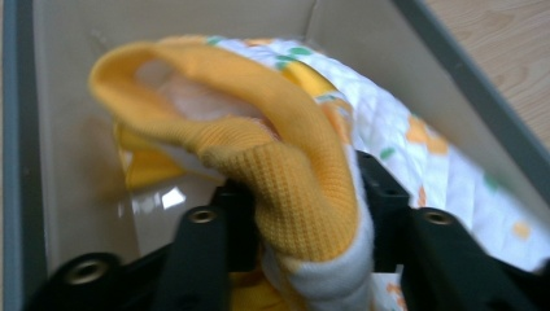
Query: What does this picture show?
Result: A black gripper is holding a piece of white quilted fabric with yellow-orange ribbed trim over a grey bin.
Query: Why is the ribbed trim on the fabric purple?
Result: The ribbed trim is actually yellow-orange, not purple.
Query: Please determine how far apart the point at column 436, row 131 and the orange-and-white quilted cloth at pixel column 305, row 195 are.
Result: 12.0 cm.
Query: Tell me which of the point at column 245, row 218 and the point at column 436, row 131 is more distant from the lens.
Result: The point at column 436, row 131.
Query: Answer this for the image: the point at column 519, row 165 closer to the camera than the orange-and-white quilted cloth at pixel column 305, row 195? Answer yes or no.
Result: No.
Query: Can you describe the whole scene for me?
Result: A black gripper reaches in from the bottom of the view and holds a bunched-up fabric item with a yellow-orange ribbed edge and a white patterned quilted part. Around it are the walls of a grey bin, with more of the patterned fabric lying inside. A light wood-grain surface shows in the top right corner.
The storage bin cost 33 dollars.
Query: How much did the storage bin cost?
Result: 33 dollars
Query: In this picture, how far from the camera is the point at column 11, row 209?
Result: 8.6 cm.
